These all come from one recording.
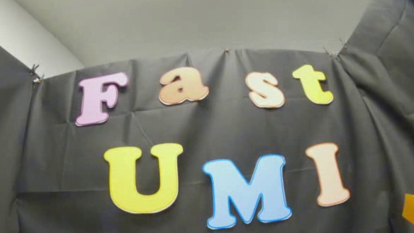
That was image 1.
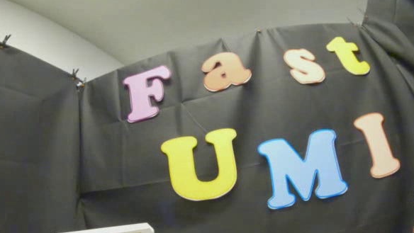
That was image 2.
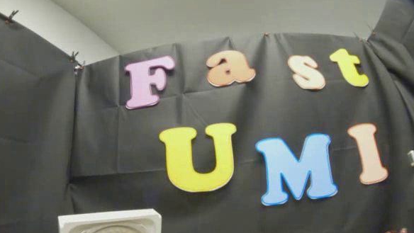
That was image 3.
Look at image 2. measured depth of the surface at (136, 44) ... 2975 millimetres
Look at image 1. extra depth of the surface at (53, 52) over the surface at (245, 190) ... 1429 millimetres
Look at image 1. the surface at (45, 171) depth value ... 855 millimetres
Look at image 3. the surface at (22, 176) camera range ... 679 millimetres
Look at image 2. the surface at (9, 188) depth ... 620 millimetres
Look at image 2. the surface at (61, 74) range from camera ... 1270 millimetres
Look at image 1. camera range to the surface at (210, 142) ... 975 millimetres
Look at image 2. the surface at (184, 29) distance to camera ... 2830 millimetres
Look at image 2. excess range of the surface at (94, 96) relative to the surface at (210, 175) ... 396 millimetres
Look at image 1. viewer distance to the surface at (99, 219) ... 758 millimetres
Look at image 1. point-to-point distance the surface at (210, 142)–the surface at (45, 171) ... 814 millimetres
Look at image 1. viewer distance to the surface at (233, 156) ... 939 millimetres
